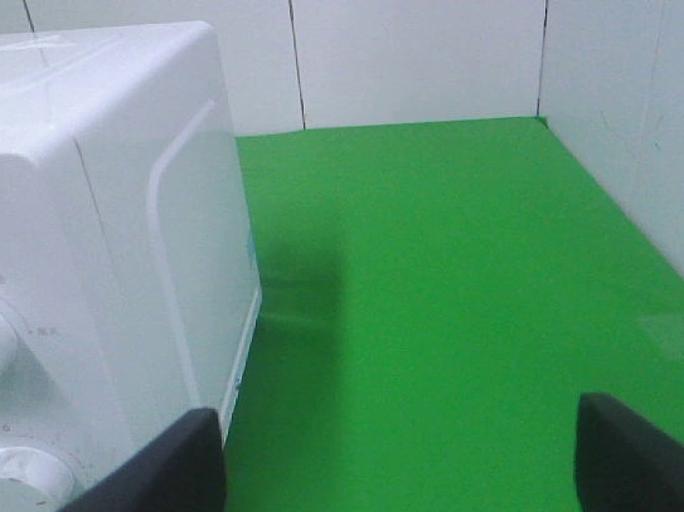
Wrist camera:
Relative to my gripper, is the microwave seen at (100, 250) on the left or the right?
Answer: left
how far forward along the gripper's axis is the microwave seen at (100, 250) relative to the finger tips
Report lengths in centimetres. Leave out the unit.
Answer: 13.5
